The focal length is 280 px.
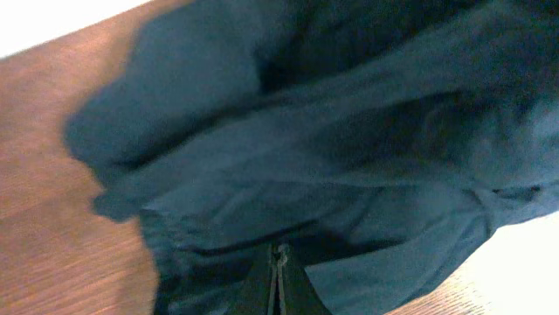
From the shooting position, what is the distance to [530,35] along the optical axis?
24.2 centimetres

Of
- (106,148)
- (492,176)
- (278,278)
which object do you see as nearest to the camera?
(278,278)

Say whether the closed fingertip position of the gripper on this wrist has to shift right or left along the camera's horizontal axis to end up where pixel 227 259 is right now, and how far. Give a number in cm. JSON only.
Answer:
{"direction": "left", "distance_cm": 4.1}

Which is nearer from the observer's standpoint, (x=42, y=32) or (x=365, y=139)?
(x=365, y=139)

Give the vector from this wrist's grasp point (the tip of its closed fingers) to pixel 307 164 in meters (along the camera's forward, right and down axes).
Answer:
(0.142, 0.023, -0.028)

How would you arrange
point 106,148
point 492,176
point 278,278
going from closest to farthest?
point 278,278 → point 492,176 → point 106,148

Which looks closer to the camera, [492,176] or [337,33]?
[492,176]

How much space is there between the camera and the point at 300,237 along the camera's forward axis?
224mm

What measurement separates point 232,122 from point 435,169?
16.5 centimetres

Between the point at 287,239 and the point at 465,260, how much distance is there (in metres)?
0.14

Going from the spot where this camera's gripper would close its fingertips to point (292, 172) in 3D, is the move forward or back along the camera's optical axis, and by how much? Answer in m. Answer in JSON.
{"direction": "forward", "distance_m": 0.141}

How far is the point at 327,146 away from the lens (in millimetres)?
240

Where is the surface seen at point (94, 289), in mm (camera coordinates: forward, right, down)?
(225, -149, 105)

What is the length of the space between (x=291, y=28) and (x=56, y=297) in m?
0.30

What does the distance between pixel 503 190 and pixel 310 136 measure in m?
0.16

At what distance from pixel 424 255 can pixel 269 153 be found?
14.5 centimetres

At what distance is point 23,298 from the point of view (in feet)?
0.74

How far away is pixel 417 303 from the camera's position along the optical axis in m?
0.22

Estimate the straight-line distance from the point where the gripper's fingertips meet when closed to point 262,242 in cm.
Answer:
13.7

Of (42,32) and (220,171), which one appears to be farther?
(42,32)

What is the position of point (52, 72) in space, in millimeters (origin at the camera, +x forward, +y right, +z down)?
(261, -212, -80)

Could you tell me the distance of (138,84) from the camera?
0.839ft

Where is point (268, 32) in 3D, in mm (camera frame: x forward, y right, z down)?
(263, -11, -116)

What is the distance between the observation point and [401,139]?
23.4cm

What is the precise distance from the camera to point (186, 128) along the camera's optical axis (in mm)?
248

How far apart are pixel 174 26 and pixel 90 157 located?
0.14 meters

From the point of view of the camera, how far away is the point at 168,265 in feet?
0.74
